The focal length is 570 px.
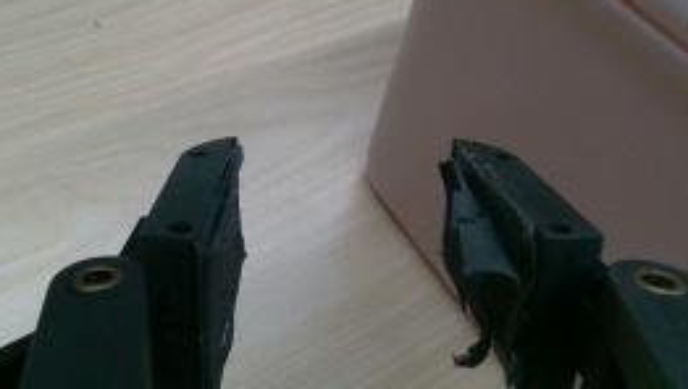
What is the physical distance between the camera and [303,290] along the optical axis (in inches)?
8.10

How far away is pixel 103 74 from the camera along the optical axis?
0.798 feet

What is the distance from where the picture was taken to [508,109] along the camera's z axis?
15.5 centimetres

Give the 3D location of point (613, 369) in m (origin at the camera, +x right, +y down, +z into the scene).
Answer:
(0.032, 0.021, 0.073)

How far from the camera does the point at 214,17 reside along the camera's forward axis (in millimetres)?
276

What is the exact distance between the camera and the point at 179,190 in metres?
0.084

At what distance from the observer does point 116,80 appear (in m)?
0.243

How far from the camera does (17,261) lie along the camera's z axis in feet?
0.627

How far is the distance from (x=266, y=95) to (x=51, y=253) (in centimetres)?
11.1

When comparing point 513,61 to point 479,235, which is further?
point 513,61

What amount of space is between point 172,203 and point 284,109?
0.573 feet

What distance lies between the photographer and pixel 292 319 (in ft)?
0.654

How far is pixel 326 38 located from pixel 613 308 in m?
0.232

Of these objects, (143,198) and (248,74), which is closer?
(143,198)

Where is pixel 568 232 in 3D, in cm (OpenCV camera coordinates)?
(3.0, 0.5, 8.0)

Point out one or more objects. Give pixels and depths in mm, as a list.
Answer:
- pink box [644,80]: 118 mm

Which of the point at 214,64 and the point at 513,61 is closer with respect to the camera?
the point at 513,61

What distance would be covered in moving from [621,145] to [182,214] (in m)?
0.099
